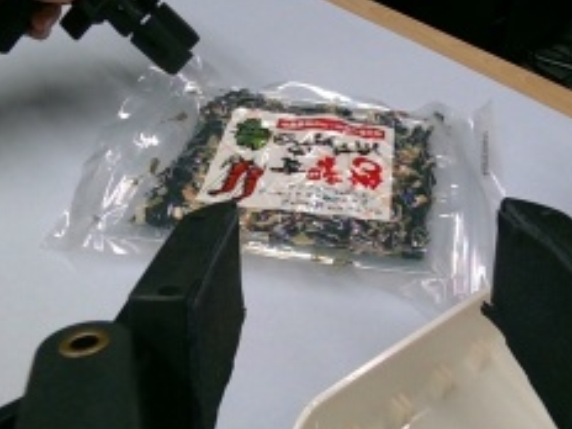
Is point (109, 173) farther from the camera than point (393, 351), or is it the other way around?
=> Point (109, 173)
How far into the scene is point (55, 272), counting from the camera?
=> 31.4 cm
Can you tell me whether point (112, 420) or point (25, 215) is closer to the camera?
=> Point (112, 420)
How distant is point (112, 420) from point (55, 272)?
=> 28.3 cm
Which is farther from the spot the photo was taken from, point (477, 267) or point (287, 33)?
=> Point (287, 33)
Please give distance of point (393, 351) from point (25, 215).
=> 25.5 cm
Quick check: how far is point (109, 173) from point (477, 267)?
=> 24.0 cm
